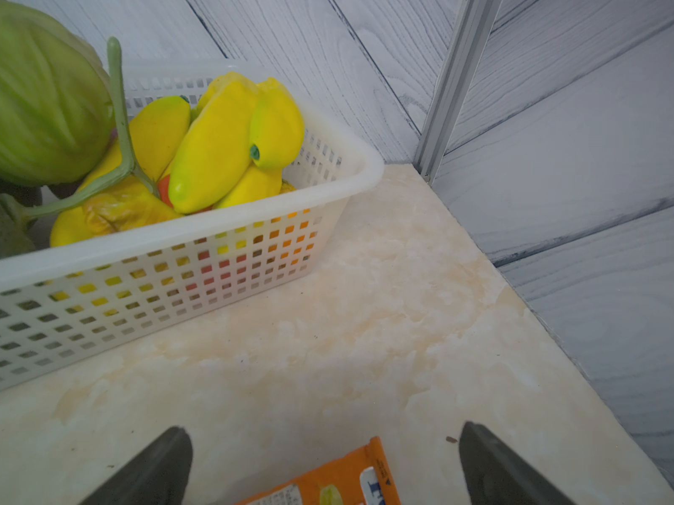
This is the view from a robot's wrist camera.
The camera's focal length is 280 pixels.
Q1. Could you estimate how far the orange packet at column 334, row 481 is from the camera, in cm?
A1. Around 12.7 cm.

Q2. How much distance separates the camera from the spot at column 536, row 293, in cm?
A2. Around 29.5 cm.

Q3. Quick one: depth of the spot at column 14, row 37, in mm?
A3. Around 136 mm.

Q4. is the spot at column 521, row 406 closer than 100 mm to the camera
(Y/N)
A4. N.

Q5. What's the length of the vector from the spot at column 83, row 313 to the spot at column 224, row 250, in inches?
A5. Around 2.9 in.

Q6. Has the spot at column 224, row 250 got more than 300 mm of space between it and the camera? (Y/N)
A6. N.

